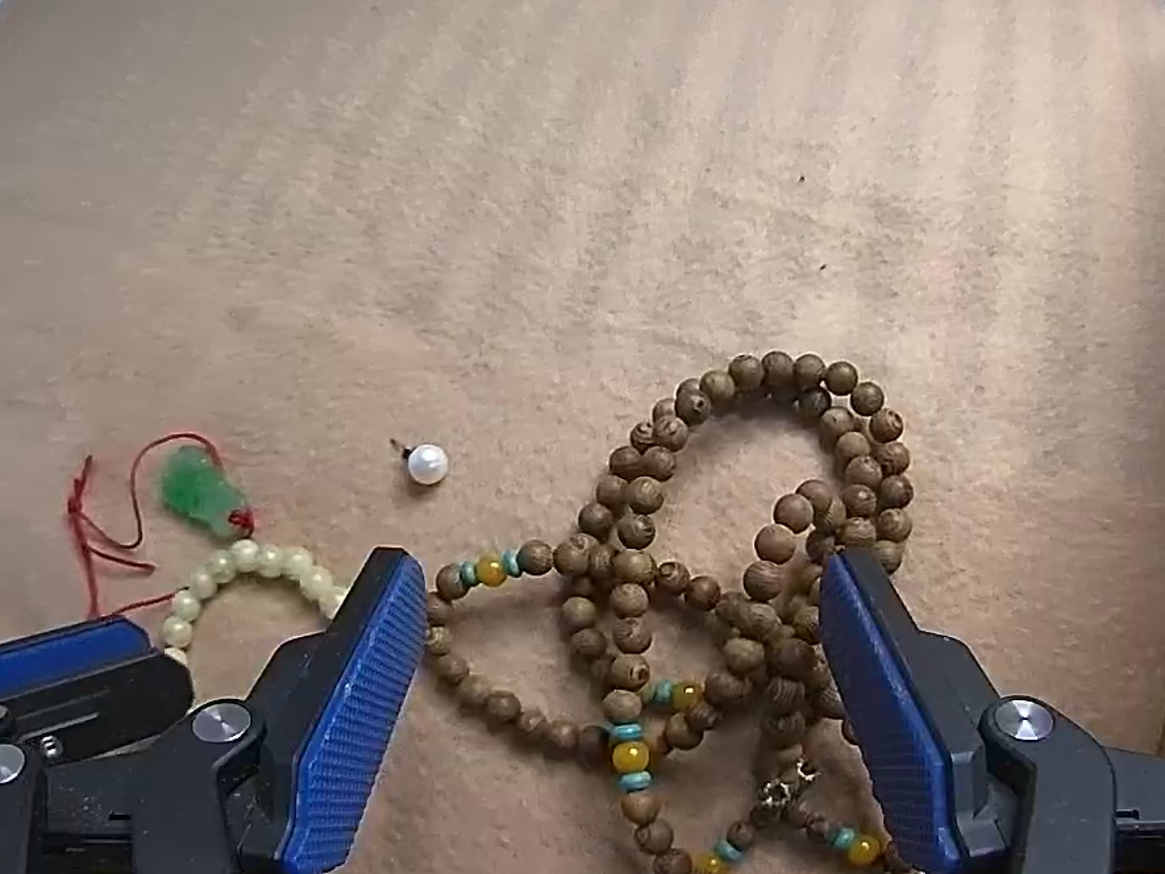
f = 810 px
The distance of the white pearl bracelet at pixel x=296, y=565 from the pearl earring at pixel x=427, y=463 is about 3.9 centimetres.
